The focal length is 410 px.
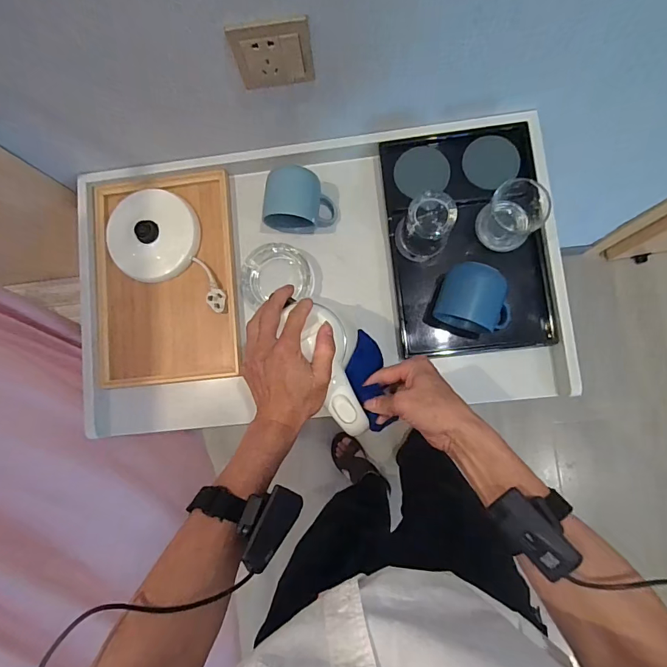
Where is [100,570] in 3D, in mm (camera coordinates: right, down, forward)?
(-489, 498, 865)

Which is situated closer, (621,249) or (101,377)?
(101,377)

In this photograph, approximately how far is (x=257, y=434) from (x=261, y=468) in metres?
0.04

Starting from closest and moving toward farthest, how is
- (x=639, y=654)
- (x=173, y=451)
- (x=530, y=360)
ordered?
(x=639, y=654) → (x=530, y=360) → (x=173, y=451)

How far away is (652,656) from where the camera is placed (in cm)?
30.0

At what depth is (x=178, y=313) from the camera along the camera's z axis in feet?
2.22

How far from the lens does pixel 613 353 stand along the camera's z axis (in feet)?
4.97

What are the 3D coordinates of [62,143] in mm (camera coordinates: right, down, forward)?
(-385, -270, 585)

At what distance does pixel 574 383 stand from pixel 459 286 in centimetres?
21.5

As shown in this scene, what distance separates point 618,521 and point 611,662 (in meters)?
1.42

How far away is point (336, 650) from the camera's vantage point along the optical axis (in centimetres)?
29.6

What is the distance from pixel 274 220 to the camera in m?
0.62

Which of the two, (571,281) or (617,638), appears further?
(571,281)

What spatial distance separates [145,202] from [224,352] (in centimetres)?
29.1

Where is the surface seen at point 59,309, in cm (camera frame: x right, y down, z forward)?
(-77.7, -6.8, 116.6)

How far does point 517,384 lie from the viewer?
24.40 inches

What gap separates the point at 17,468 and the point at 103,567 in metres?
0.29

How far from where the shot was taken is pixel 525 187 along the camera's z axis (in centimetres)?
59.0

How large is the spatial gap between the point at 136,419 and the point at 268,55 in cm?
59.6

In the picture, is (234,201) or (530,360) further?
(234,201)

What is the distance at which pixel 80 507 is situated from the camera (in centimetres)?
84.4

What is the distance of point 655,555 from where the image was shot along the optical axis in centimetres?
143.9

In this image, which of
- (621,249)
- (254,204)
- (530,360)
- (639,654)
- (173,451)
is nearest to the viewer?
(639,654)
